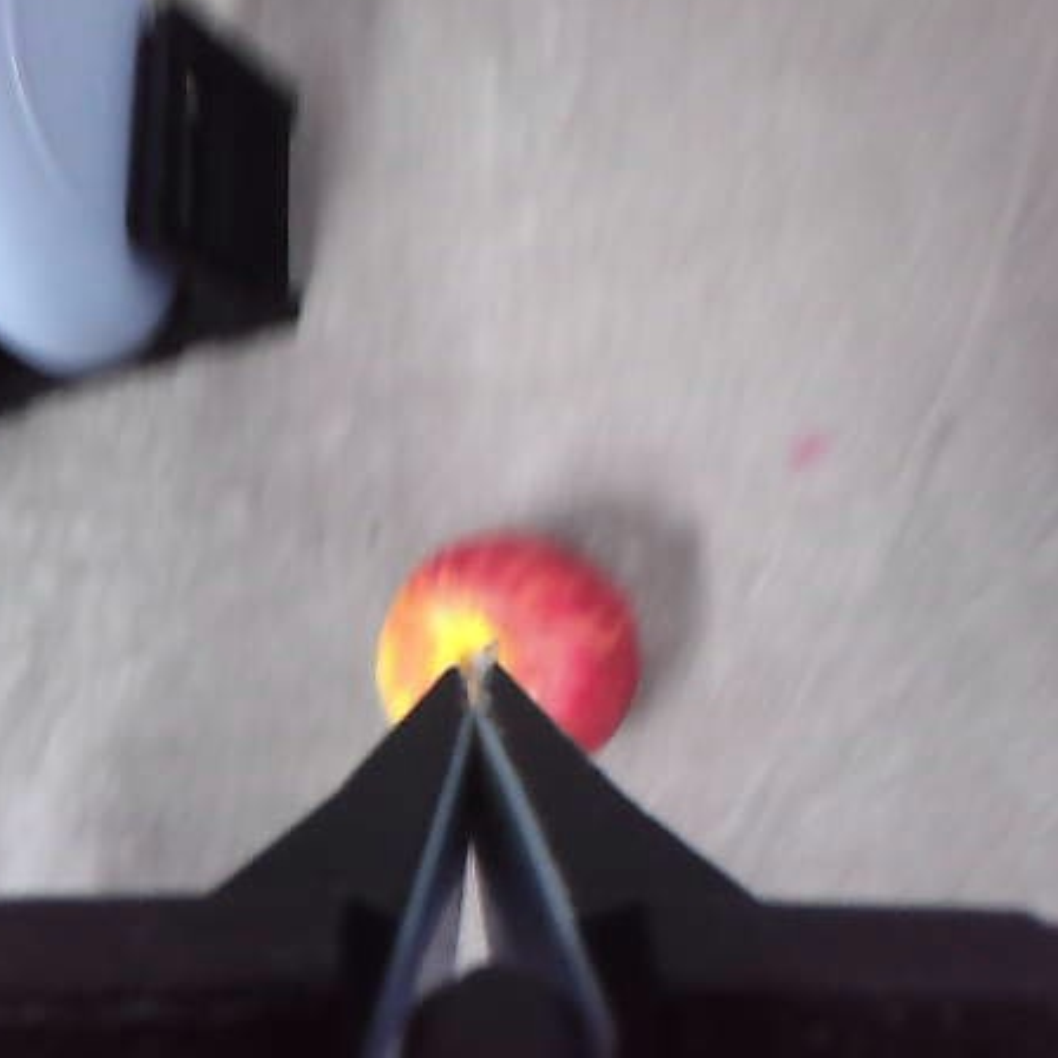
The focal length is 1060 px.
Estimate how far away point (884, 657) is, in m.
0.300
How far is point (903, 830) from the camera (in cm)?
28.7
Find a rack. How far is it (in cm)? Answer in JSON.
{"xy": [213, 161], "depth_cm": 42.4}
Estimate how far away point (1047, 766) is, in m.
0.275
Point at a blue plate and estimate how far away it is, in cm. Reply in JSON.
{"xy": [1, 138], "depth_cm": 32.0}
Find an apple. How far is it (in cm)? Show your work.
Location: (520, 629)
Endpoints: (386, 615), (640, 655)
Apparent span = √((640 - 386)² + (655 - 615)²) = 257 px
Real span ≈ 7.4 cm
Distance = focal length × real span / apparent span = 1060 × 7.4 / 257 = 30.5 cm
